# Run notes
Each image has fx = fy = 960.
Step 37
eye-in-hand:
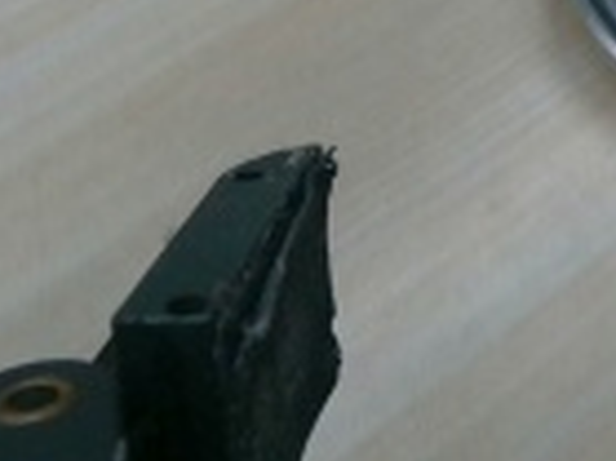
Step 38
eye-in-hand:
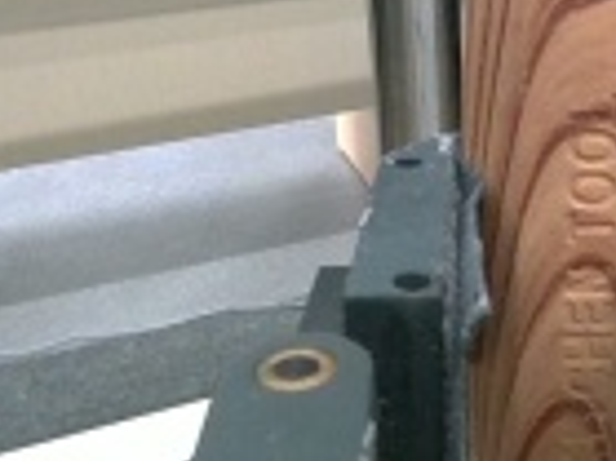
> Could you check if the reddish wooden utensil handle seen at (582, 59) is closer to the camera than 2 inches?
No
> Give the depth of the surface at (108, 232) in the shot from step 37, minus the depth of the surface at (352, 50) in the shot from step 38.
-55.4 inches
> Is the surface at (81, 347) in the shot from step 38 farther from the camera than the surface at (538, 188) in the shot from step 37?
Yes
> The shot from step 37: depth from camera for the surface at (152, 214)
7.9 inches
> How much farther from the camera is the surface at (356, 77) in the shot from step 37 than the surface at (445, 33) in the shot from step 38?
1.2 inches
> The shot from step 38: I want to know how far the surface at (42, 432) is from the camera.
59.9 inches
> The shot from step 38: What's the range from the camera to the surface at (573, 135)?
3.5 inches
